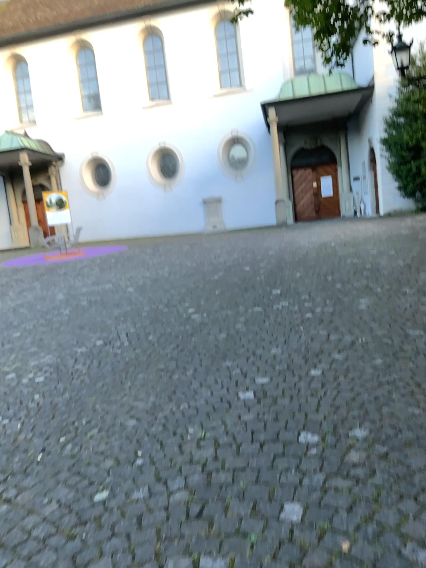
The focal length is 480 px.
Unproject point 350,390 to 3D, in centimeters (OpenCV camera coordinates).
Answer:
(87, 70, 297)

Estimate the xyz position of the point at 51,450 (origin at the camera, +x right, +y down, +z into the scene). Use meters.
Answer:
(-0.93, 1.00, 2.74)

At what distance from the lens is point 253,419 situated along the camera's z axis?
2.79 m

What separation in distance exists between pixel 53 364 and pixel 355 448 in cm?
298

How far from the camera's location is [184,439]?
2660mm

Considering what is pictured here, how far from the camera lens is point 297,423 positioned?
2652mm

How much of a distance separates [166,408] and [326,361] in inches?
49.2

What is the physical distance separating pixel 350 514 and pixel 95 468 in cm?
131

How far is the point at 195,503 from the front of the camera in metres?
2.07

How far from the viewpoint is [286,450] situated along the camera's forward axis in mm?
2398

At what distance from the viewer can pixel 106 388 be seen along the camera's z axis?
142 inches

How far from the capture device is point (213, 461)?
2.39 m

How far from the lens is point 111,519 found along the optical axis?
2.04 metres

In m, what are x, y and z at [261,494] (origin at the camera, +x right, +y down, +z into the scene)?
(0.22, 0.94, 2.07)

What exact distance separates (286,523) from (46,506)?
1.11 meters

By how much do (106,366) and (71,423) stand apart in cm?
109

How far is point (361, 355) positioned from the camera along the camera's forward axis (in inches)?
140
